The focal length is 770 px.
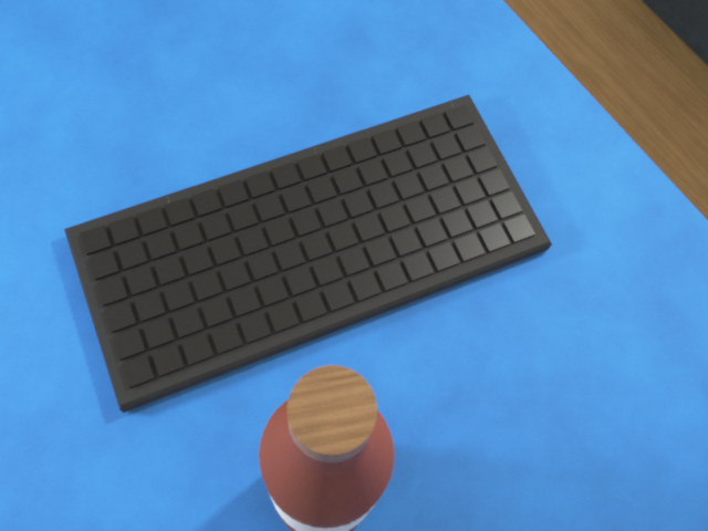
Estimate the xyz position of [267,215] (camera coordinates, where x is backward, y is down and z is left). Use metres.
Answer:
(-0.519, -0.034, 0.058)

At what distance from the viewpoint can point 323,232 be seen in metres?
0.516

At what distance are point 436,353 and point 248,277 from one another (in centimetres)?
13.2

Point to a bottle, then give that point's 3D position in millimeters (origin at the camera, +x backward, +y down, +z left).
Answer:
(329,447), at (-252, 59, 8)

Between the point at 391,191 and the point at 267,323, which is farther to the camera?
the point at 391,191

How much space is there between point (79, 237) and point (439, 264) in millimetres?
238

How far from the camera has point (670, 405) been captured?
501mm

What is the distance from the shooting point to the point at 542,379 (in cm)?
50.3

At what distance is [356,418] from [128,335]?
0.877 feet

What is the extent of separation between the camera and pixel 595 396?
19.71 inches

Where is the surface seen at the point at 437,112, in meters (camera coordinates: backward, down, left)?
(-0.561, -0.111, -0.061)

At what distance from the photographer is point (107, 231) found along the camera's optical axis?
512mm

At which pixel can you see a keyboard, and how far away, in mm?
(298,248), 511 mm

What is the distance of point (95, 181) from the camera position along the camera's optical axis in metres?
0.541

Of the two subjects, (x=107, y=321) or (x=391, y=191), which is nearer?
(x=107, y=321)

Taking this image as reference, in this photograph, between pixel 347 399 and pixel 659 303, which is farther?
pixel 659 303

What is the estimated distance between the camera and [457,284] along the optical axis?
1.717ft

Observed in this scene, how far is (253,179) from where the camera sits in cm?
52.9

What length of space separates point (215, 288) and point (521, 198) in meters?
0.218
